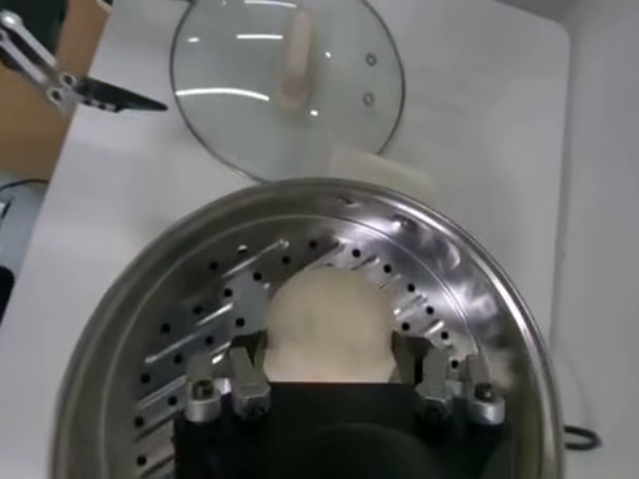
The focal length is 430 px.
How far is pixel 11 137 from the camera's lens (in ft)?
3.848

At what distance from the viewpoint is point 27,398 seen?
1.333ft

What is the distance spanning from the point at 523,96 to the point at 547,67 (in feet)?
0.218

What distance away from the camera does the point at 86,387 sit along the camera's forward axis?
0.777ft

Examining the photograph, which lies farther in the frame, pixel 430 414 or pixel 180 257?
pixel 180 257

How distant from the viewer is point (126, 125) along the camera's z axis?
490 mm

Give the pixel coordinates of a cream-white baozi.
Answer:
(328, 319)

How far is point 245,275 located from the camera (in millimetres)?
322

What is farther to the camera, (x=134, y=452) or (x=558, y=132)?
(x=558, y=132)

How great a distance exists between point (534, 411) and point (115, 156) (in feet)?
1.530

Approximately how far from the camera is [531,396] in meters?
0.268

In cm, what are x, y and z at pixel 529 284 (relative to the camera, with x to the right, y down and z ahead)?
(25.5, 5.5, 52.9)

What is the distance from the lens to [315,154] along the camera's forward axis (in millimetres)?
503

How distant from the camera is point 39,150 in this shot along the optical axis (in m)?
1.176

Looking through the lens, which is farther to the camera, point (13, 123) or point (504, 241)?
point (13, 123)

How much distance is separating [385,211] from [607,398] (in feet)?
1.086

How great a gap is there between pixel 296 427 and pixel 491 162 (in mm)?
499

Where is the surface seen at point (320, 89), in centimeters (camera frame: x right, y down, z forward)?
(0.1, -18.3, 52.9)
